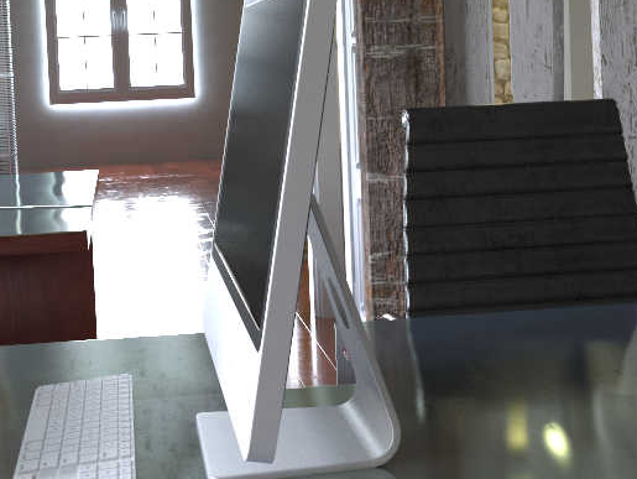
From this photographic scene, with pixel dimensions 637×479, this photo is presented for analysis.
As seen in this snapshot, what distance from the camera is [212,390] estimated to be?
1.35m

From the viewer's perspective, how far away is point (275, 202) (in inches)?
35.8

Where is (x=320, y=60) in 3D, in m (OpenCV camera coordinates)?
(0.00, -0.14, 0.87)

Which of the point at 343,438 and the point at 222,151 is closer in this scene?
the point at 343,438

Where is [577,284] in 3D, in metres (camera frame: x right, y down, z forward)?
(0.47, 0.08, 2.09)

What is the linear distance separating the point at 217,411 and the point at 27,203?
8.54ft

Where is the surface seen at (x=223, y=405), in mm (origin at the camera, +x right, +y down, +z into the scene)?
(-111, 191, 1296)

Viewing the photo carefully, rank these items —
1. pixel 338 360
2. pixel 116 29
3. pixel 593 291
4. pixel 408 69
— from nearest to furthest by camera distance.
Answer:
pixel 338 360 < pixel 593 291 < pixel 408 69 < pixel 116 29

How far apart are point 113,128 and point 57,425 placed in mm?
10903

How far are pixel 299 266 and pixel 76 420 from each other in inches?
17.6

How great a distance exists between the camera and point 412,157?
206 cm

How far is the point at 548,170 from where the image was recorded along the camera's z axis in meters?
2.11

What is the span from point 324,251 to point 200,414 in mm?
266

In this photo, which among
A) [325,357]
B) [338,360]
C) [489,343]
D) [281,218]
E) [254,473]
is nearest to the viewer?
[281,218]

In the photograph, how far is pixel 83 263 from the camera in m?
3.53

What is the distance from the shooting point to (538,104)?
2112 mm

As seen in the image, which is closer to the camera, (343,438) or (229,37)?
(343,438)

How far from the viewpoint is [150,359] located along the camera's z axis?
1.49 m

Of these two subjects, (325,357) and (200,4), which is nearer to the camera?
(325,357)

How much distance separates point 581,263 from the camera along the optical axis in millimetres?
2096

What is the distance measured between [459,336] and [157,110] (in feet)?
34.8

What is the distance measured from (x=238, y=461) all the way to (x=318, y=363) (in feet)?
9.87

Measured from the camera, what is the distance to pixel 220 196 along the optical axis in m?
1.33
